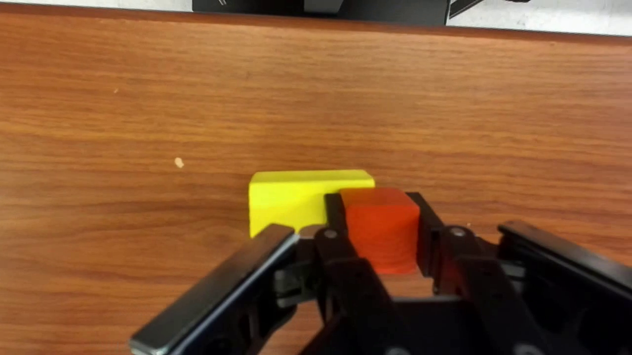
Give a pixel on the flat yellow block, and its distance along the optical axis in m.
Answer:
[284, 202], 0.176 m

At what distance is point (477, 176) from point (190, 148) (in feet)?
0.546

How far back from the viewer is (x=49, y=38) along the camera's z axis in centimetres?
18.8

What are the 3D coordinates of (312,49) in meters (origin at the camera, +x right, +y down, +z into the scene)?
(-0.002, -0.070, 0.194)

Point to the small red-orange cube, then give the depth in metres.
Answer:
(382,231), 0.146 metres

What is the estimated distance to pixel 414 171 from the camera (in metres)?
0.211

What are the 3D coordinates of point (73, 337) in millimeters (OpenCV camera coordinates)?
(-151, 99, 225)

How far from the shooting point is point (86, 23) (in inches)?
7.38

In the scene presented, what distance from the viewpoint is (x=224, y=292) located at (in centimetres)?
9.5

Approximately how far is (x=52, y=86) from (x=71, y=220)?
0.076m

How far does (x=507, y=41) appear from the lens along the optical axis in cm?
19.7

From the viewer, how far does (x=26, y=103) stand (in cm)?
19.5

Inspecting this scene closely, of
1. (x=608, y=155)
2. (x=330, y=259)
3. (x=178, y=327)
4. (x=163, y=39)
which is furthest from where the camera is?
(x=608, y=155)

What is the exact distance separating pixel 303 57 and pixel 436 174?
10.0 cm

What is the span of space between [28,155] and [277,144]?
138mm

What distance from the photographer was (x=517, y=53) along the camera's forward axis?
0.652 feet

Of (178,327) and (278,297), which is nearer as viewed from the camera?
(178,327)

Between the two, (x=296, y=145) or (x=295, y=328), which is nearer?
(x=296, y=145)

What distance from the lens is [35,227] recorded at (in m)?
0.210
